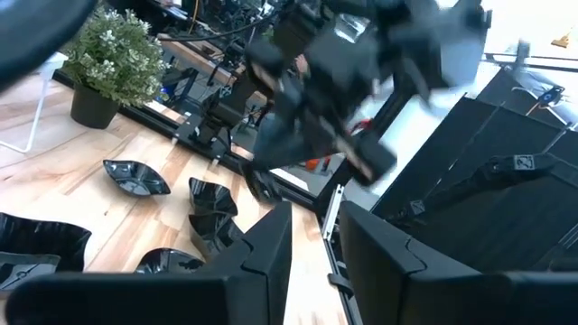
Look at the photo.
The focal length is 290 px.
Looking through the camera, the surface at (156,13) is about 316.5 centimeters away.
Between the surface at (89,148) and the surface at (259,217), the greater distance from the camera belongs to the surface at (259,217).
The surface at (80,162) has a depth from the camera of 47.6 centimeters.
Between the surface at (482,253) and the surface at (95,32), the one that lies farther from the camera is the surface at (482,253).
